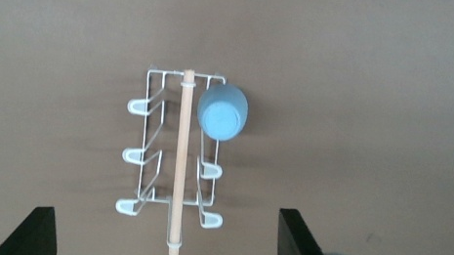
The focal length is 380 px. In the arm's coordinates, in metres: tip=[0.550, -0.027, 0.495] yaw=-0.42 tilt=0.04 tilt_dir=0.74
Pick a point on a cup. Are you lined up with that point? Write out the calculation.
Cup: at (223, 111)
Spot straight below the gripper: (179, 123)
Offset right in the picture ≈ 0.058 m
Offset up in the picture ≈ 0.013 m
Picture right, in the arm's axes = (cos(yaw), sin(yaw)) = (cos(-0.42), sin(-0.42)) = (0.913, -0.408)
Picture up, in the arm's axes = (-sin(yaw), cos(yaw)) = (0.408, 0.913)
Move = offset right × picture right + offset up × picture up = 0.058 × (0.913, -0.408) + 0.013 × (0.408, 0.913) = (0.058, -0.012) m
New position = tip + move = (0.550, -0.027) + (0.058, -0.012) = (0.608, -0.039) m
Length of the move = √(0.058² + (-0.012)²) = 0.059 m
Lined up (within 0.02 m)? 0.059 ≥ 0.02, so no
